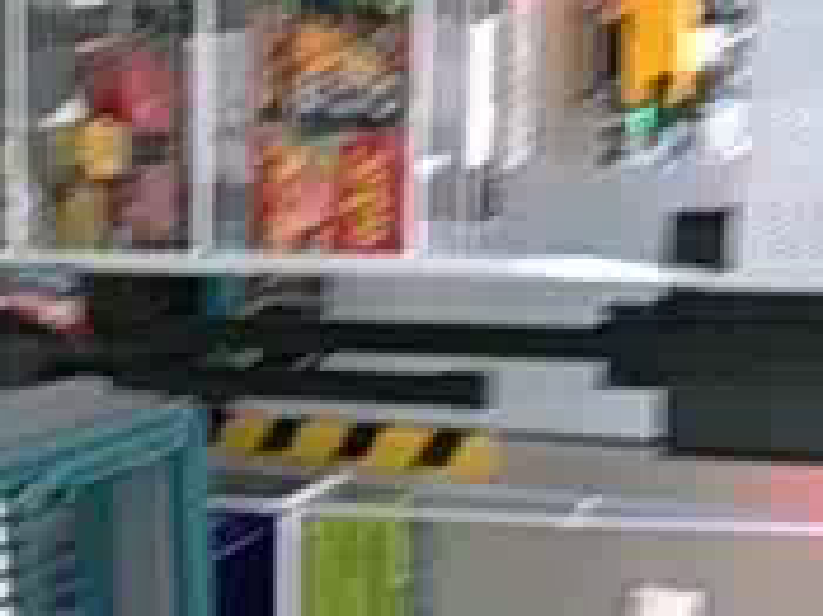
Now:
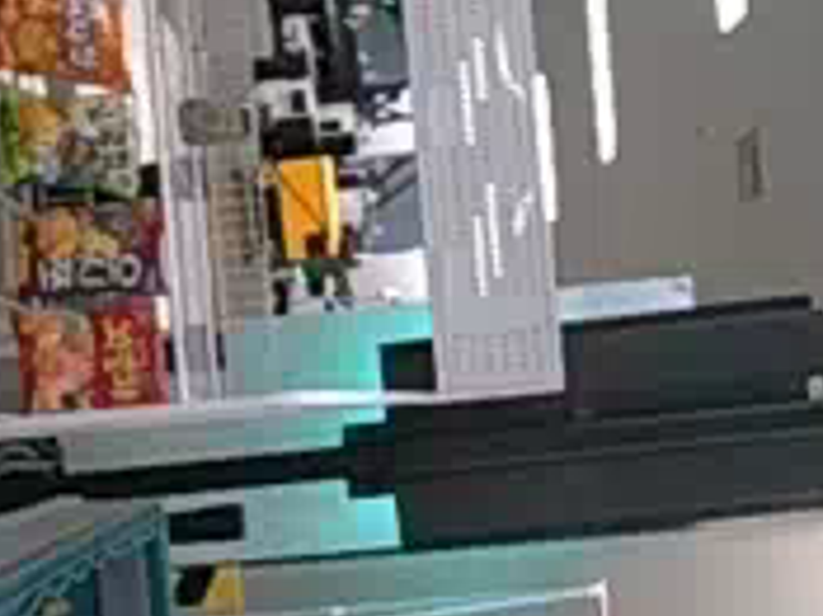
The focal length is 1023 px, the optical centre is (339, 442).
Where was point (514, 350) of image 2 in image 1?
out of view
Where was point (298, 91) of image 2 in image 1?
out of view
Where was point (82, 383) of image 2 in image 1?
[317, 222]
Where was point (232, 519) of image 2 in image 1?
[473, 388]
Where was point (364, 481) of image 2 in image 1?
[629, 368]
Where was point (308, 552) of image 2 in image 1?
[567, 433]
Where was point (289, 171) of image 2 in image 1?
[641, 2]
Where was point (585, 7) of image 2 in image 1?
out of view
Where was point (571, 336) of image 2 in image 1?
out of view
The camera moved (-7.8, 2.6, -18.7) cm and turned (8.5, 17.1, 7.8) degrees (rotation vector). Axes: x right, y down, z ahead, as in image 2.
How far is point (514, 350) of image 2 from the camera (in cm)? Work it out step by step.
Same point in image 1: out of view, so can't triangulate
Depth by eye ≈ 156.8 cm
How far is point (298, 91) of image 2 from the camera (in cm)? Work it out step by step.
Same point in image 1: out of view, so can't triangulate
Depth by eye ≈ 867.0 cm
